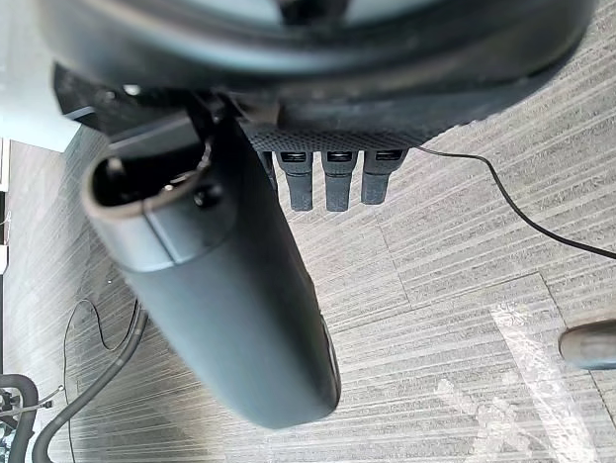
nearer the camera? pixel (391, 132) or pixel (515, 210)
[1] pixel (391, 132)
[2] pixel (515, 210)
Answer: 1
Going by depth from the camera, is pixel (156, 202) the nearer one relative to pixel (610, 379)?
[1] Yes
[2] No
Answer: 1
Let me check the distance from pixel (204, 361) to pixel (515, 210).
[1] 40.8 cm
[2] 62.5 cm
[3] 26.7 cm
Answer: 2
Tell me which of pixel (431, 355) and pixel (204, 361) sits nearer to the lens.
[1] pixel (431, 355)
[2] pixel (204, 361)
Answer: 2
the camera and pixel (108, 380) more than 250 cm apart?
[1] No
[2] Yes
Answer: 1
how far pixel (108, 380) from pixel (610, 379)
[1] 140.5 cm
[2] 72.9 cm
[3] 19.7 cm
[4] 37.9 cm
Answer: 1
